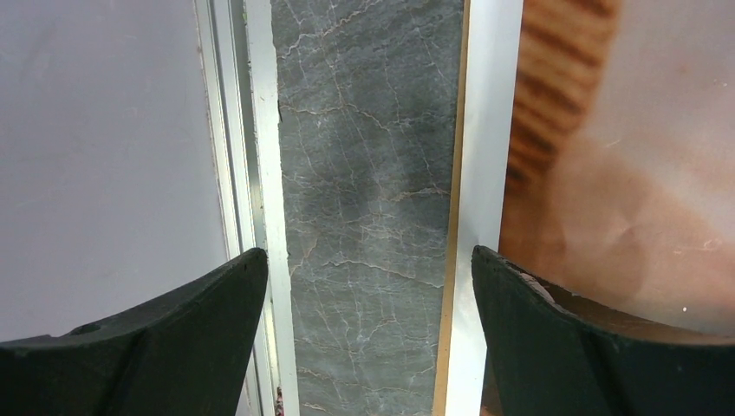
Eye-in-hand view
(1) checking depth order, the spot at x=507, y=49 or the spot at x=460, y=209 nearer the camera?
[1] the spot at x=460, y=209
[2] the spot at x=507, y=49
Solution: [2]
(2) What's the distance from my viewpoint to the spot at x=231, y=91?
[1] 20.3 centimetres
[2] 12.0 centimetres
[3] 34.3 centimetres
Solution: [1]
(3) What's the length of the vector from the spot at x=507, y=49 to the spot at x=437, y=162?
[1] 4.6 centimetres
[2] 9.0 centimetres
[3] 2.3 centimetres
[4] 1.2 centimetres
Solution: [1]
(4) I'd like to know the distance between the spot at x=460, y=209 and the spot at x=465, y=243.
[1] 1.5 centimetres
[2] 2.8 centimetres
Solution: [1]
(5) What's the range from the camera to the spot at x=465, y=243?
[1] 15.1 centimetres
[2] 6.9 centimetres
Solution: [1]
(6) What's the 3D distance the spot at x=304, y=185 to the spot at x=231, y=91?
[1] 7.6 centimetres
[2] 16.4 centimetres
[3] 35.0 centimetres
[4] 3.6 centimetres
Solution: [1]
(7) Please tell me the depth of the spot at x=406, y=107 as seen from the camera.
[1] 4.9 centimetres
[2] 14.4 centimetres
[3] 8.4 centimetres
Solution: [2]
